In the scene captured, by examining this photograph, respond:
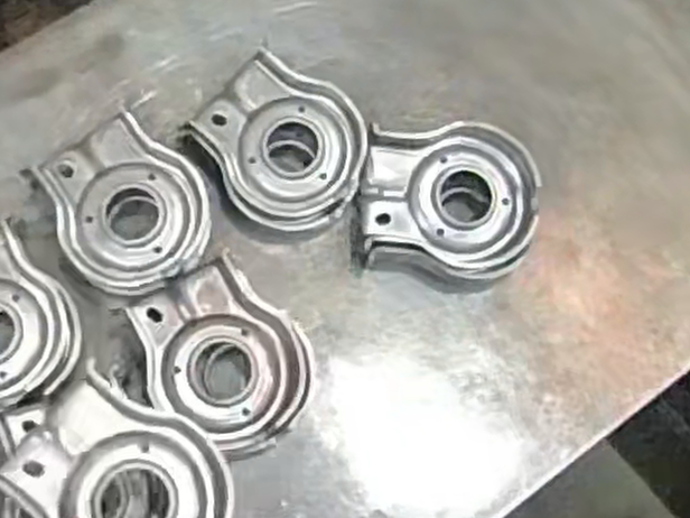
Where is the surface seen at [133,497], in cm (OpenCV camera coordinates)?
(-13.6, 15.3, 54.6)

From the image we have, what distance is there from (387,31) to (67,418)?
39.3 cm

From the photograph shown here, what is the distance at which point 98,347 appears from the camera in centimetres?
60.0

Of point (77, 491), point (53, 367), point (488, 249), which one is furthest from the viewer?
point (488, 249)

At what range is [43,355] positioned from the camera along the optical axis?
1.881 ft

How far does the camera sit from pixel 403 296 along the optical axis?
0.63 meters

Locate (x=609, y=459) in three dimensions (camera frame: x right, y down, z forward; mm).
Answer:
(402, 305, 1361)

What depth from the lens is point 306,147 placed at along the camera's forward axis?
0.64 metres

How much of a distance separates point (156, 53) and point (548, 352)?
1.247ft

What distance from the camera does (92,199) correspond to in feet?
1.95

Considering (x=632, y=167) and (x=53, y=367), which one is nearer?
(x=53, y=367)

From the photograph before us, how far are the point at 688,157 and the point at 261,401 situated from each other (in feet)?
1.27

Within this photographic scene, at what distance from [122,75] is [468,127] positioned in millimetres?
276

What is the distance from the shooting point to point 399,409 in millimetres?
609

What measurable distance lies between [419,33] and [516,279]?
21.5 centimetres

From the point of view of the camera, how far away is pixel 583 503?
4.335 ft

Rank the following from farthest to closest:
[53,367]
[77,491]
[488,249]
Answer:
[488,249] > [53,367] > [77,491]

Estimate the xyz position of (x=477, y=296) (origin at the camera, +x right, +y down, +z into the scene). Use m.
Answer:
(0.096, 0.027, 0.640)

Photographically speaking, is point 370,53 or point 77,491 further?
point 370,53

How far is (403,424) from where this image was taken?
1.987 ft

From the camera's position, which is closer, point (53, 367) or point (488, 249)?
point (53, 367)

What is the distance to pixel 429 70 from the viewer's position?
0.69 metres

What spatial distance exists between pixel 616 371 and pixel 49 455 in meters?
0.39
